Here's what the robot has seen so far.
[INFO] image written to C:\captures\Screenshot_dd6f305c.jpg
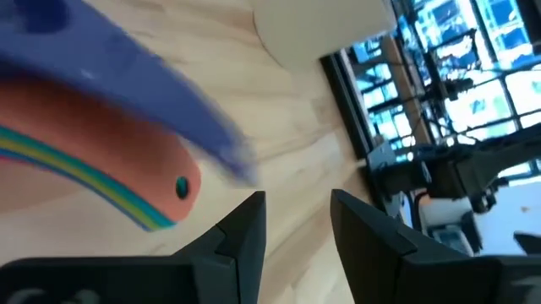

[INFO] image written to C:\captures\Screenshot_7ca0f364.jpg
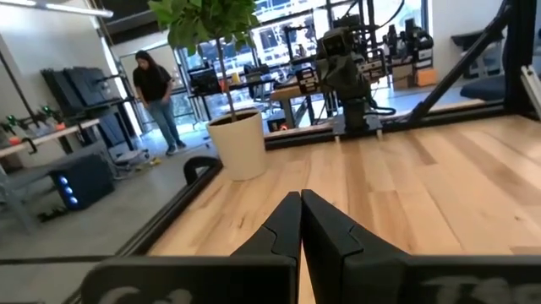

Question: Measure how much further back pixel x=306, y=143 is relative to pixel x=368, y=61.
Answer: Around 8.4 inches

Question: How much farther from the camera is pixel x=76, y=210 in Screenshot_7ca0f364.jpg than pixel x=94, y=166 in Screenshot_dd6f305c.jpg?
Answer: 116.9 inches

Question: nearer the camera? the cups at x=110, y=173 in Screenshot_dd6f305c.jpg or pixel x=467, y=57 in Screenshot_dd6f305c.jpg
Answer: The cups at x=110, y=173 in Screenshot_dd6f305c.jpg

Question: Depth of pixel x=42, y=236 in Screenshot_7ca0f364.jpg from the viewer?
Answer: Around 104.9 inches

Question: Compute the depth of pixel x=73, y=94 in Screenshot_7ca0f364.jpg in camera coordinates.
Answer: Around 161.5 inches

